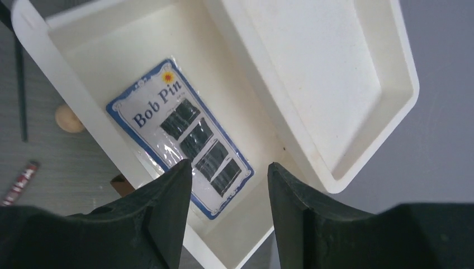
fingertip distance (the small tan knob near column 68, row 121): 24.3 centimetres
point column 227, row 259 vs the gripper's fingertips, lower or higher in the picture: lower
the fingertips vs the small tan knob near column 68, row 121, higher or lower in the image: lower
